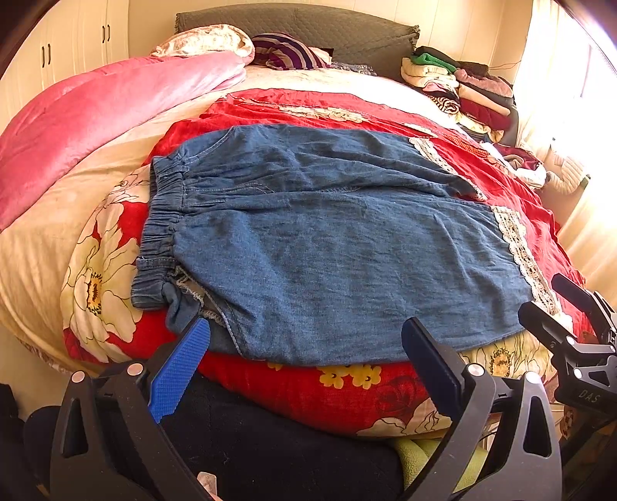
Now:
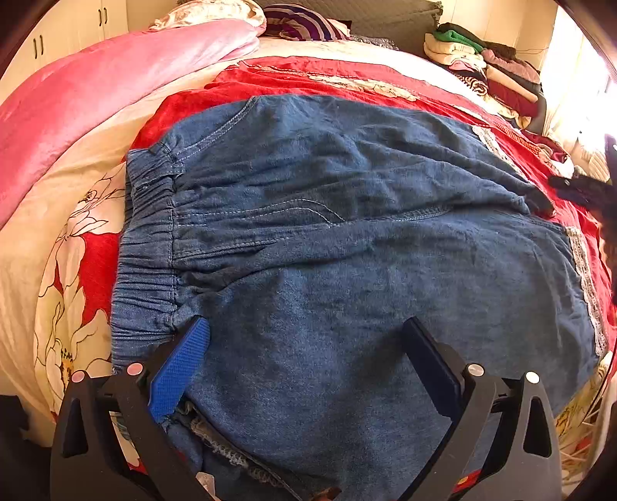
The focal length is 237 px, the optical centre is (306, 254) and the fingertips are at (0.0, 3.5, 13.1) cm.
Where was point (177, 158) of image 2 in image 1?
[185, 162]
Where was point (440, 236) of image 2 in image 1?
[336, 199]
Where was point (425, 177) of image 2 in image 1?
[336, 170]
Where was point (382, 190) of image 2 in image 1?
[301, 177]
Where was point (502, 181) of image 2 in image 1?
[417, 173]
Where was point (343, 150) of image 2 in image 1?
[283, 158]
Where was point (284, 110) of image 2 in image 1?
[251, 135]
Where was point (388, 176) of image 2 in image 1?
[307, 170]
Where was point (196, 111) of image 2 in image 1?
[195, 135]
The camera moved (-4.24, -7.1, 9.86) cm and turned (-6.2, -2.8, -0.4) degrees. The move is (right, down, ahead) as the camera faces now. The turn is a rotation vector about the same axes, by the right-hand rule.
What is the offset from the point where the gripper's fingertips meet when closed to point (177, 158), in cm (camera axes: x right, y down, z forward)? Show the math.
Same point in image 1: (185, 162)
Lens distortion: too large to triangulate
Estimated depth ≈ 14.7 cm
Right of the camera ≈ -9.6 cm
Down from the camera ≈ -7.2 cm
Offset = (right, down, depth) - fingertips = (-9.6, -7.2, 14.7) - (0.0, 3.5, 13.1) = (-9.6, -10.7, 1.6) cm
Is that point where the fingertips would close? no
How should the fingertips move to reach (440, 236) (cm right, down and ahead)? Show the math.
Same point in image 1: (336, 199)
Lens distortion: too large to triangulate
Estimated depth ≈ 13.7 cm
Right of the camera ≈ 8.7 cm
Down from the camera ≈ -1.2 cm
Offset = (right, down, depth) - fingertips = (8.7, -1.2, 13.7) - (0.0, 3.5, 13.1) = (8.7, -4.7, 0.6) cm
Is that point where the fingertips would close? no
